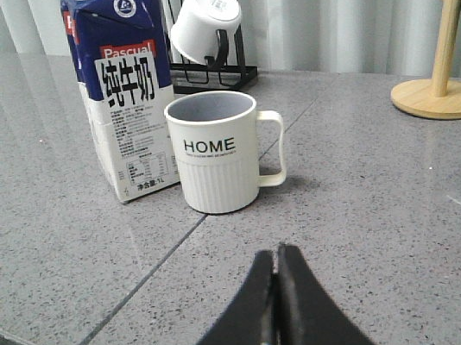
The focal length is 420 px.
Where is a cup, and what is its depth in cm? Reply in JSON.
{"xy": [216, 151], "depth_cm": 36.6}
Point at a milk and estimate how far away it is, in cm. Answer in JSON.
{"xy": [123, 93], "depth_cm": 38.1}
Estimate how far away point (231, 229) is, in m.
0.379
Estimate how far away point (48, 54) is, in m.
1.009
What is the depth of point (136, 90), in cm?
38.7
